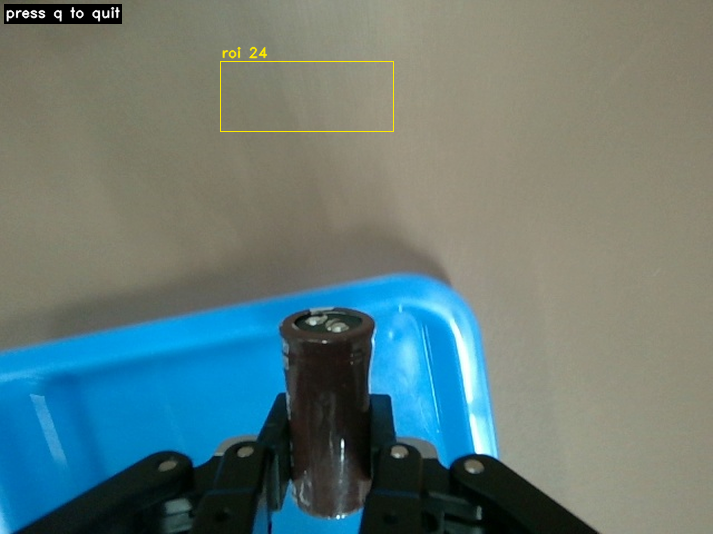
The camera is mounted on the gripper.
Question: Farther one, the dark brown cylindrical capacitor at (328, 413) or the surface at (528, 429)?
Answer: surface at (528, 429)

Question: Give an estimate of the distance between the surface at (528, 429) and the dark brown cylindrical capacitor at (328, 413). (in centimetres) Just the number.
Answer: 16.5

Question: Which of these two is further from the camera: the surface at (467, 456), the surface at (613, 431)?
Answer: surface at (613, 431)

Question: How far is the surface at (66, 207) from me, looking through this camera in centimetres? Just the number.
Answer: 21.7

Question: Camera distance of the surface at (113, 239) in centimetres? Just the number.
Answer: 22.1

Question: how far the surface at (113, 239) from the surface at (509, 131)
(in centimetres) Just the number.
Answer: 20.8

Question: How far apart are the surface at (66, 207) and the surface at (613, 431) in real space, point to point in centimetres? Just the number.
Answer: 31.9

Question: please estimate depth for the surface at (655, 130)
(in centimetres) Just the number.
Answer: 21.3

